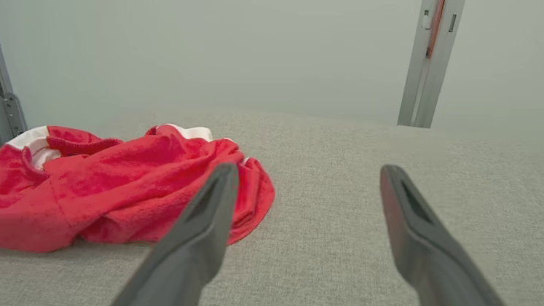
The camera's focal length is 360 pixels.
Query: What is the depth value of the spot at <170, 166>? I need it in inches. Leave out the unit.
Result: 11.9
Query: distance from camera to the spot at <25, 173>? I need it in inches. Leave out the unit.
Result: 13.2
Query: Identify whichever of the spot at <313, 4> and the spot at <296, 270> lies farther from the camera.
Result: spot at <313, 4>
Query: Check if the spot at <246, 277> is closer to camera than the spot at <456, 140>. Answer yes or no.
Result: yes
